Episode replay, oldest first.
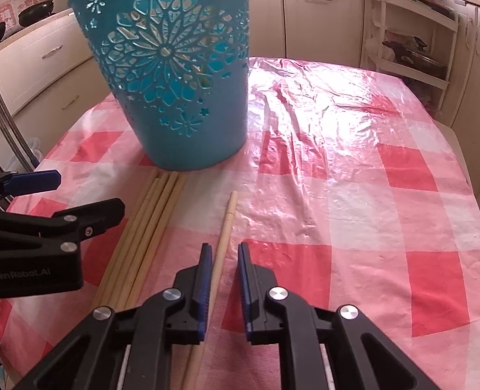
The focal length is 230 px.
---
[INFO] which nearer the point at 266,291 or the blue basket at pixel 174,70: the point at 266,291
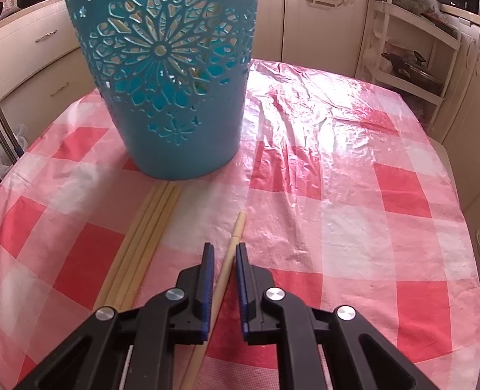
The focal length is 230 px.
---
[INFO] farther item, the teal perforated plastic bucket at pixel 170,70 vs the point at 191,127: the point at 191,127
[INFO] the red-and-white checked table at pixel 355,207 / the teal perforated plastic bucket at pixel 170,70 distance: 0.150 meters
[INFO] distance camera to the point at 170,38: 0.085 meters
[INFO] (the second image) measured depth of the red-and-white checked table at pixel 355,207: 0.153 meters
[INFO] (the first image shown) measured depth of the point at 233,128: 0.172 meters
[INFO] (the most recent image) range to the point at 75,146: 0.196 meters
